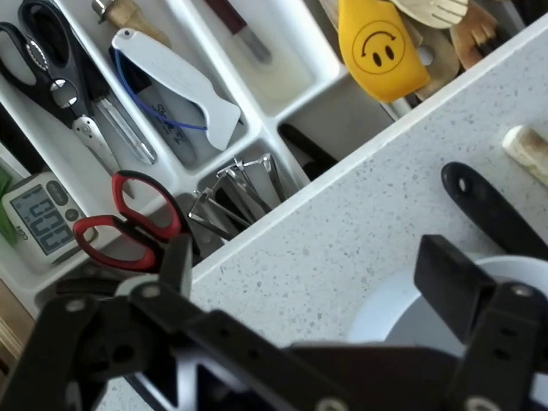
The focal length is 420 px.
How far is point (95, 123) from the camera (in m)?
0.41
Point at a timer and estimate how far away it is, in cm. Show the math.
Pixel: (40, 217)
Endpoints: (22, 180), (72, 255)
Apparent size = sqrt((72 - 22)^2 + (255 - 180)^2) = 90 px
Actual size ≈ 8.7 cm
Distance from the camera = focal length * actual size / apparent size = 420 * 8.7 / 90 = 40.6 cm
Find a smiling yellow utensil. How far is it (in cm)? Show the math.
Pixel: (377, 51)
Endpoints: (344, 61), (407, 31)
Apparent size = sqrt((407 - 344)^2 + (61 - 31)^2) = 70 px
Actual size ≈ 6.3 cm
Distance from the camera = focal length * actual size / apparent size = 420 * 6.3 / 70 = 37.8 cm
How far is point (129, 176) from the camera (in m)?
0.37
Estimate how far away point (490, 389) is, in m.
0.07
